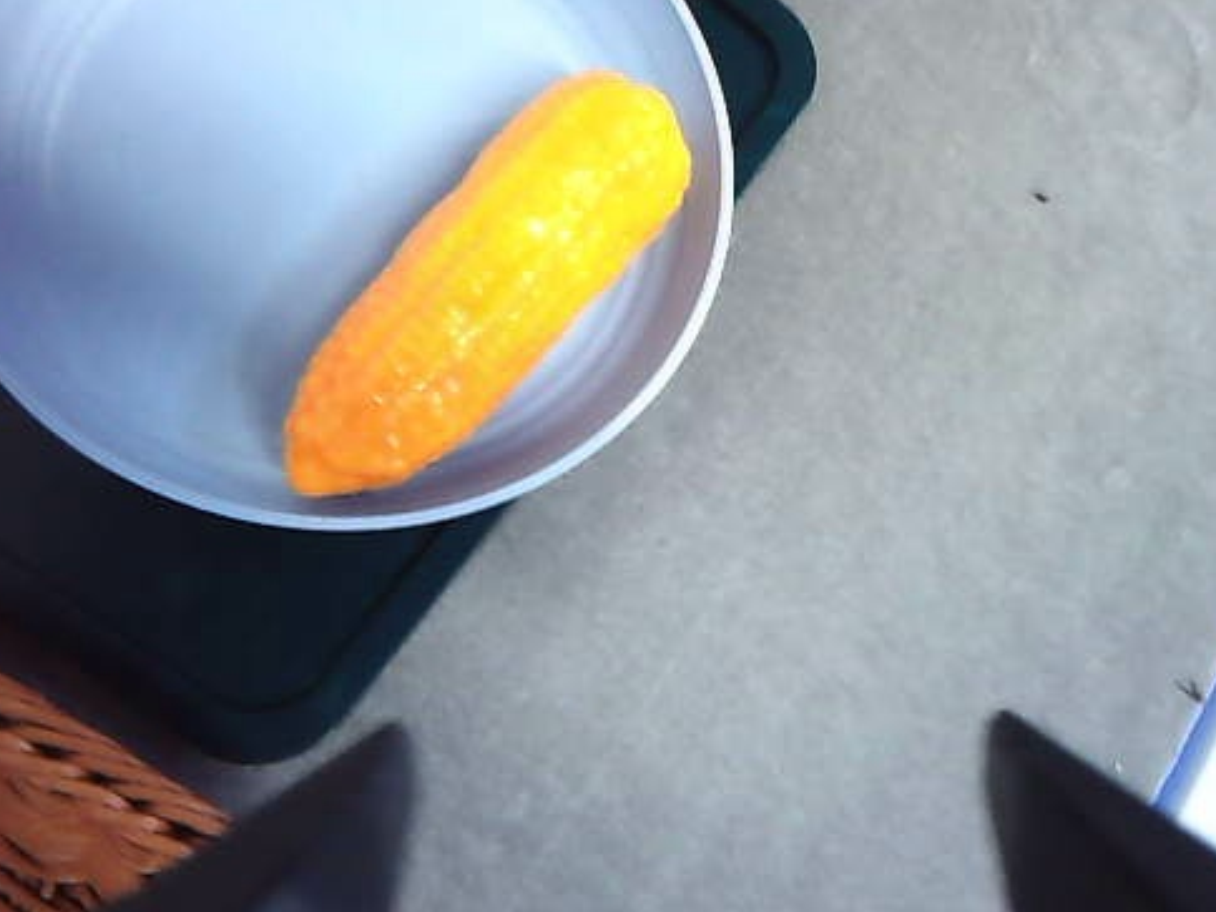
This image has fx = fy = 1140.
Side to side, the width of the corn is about 0.043 meters.
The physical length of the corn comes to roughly 0.135 meters.
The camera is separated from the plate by 0.307 meters.
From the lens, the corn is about 0.271 meters away.
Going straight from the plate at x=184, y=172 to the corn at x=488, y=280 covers 0.101 meters.
